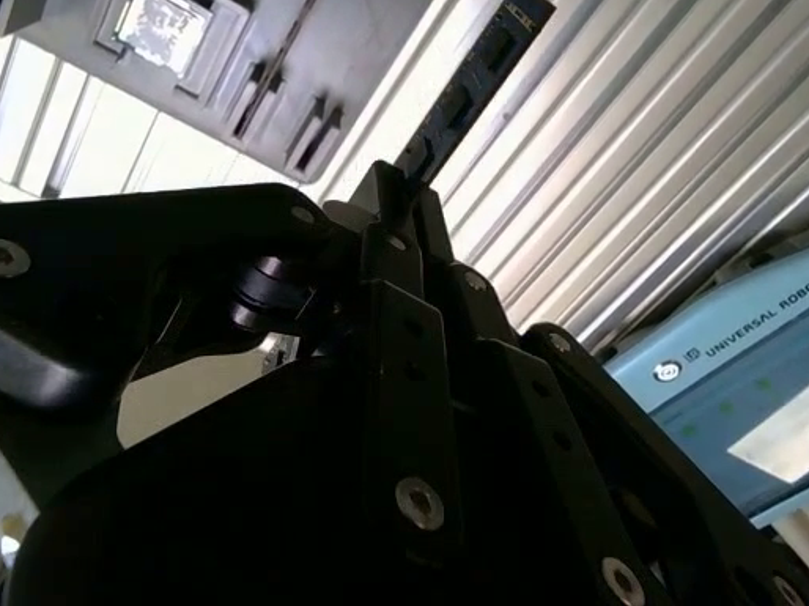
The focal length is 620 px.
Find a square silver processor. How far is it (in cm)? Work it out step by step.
Position in the image: (164, 25)
Endpoints: (125, 6), (199, 45)
Apparent span = sqrt((199 - 125)^2 + (45 - 6)^2) = 84 px
Actual span: about 3.7 cm
Depth = focal length * actual span / apparent span = 620 * 3.7 / 84 = 27.3 cm
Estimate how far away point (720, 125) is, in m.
0.34
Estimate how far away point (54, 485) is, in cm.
6.2
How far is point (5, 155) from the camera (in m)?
0.35
